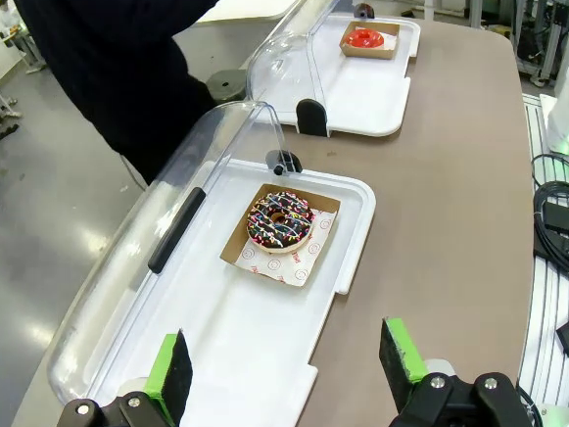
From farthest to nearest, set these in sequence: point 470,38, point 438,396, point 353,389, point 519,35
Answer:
point 519,35 → point 470,38 → point 353,389 → point 438,396

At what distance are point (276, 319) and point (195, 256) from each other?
16.6 cm

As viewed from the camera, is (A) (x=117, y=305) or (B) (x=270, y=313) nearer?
(A) (x=117, y=305)

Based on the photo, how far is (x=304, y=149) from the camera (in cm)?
62.4

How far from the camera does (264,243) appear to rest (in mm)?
487

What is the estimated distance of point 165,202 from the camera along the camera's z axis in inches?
14.70

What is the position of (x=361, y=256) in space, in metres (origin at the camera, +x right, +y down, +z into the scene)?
(0.109, 0.059, 0.487)

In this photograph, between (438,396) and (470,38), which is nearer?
(438,396)

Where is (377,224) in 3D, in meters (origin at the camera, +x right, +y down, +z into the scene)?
(0.137, 0.016, 0.510)

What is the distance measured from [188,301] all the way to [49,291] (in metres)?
1.695

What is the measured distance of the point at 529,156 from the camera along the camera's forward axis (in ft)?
1.726

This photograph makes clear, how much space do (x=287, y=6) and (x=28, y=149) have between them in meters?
2.747

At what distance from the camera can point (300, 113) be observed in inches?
24.03

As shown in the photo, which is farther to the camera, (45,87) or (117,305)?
(45,87)

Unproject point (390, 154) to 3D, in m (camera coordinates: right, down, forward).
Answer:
(0.180, -0.101, 0.581)

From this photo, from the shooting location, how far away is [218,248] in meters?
0.527

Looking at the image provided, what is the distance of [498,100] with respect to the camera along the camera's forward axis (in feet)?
2.014

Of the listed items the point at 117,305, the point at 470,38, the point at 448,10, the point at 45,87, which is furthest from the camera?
the point at 45,87

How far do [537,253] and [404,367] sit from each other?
0.644m

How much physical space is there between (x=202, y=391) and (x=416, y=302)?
0.303m

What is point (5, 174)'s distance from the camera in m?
2.449

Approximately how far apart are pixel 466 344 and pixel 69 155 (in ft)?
9.047

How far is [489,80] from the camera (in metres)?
0.653
